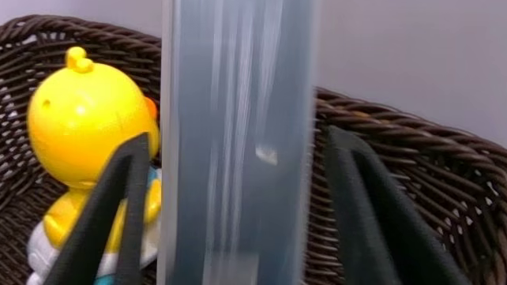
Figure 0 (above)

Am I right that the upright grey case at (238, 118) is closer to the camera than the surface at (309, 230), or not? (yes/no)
Yes

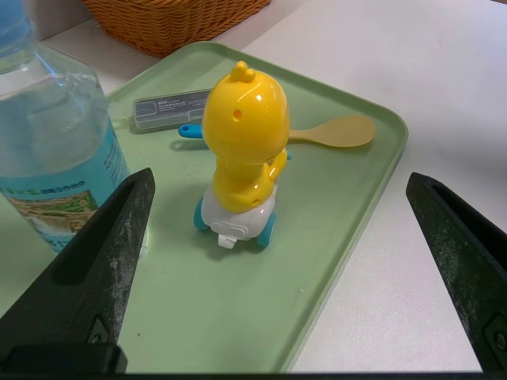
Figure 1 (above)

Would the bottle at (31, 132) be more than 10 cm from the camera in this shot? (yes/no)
Yes

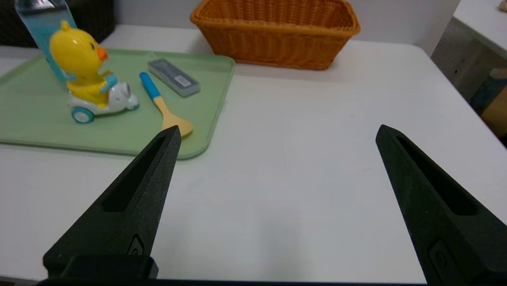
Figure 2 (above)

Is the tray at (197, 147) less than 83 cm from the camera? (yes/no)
Yes

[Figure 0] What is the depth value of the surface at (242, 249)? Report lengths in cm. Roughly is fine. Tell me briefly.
Around 11 cm.

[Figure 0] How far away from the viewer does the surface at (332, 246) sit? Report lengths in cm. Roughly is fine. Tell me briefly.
28 cm from the camera.

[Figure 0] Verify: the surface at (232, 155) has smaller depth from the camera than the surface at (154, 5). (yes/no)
Yes

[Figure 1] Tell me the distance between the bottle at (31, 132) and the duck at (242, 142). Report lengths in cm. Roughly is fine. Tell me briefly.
approx 9 cm

